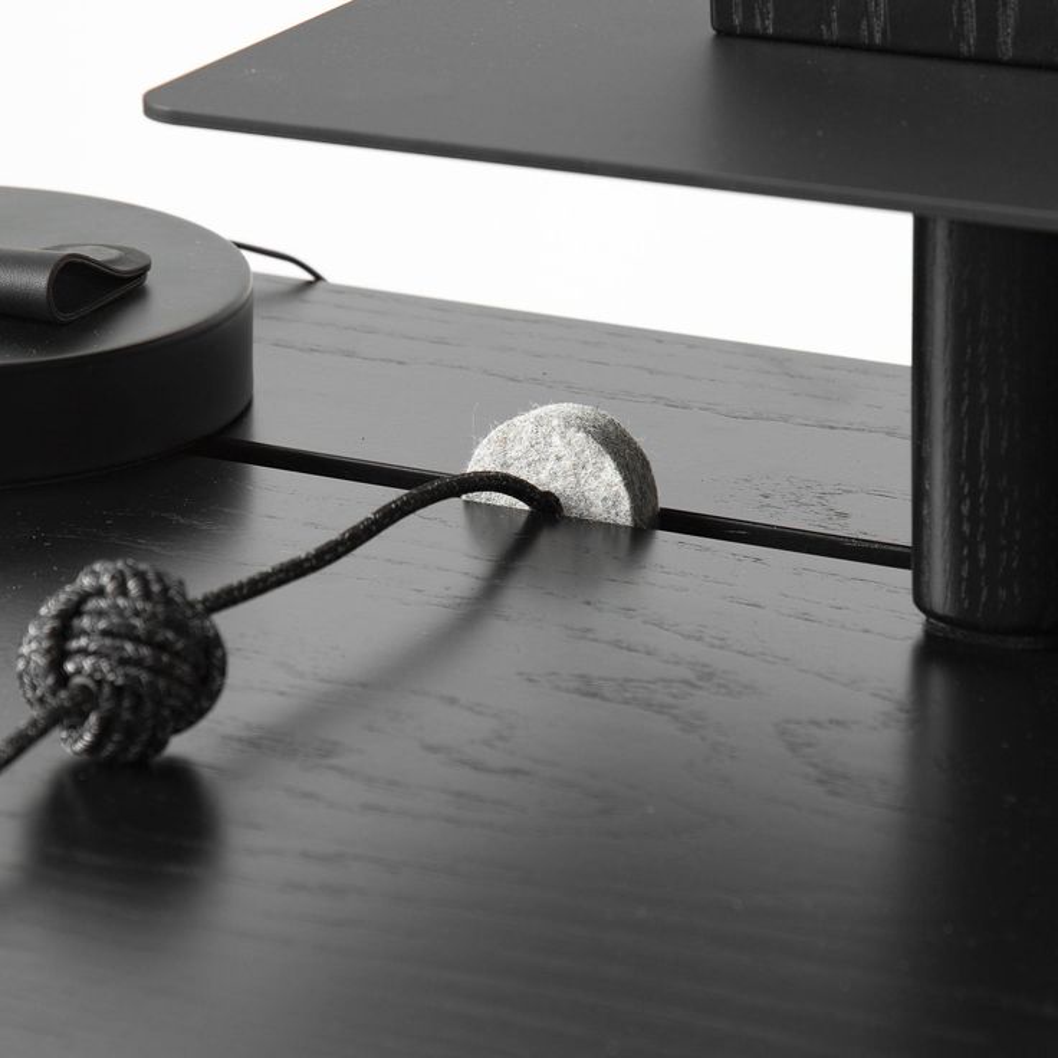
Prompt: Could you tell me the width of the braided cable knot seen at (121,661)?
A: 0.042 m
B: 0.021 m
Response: A

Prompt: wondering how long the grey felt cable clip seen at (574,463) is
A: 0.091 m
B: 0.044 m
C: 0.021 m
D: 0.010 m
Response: B

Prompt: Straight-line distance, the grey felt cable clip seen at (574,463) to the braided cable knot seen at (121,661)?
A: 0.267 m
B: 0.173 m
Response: B

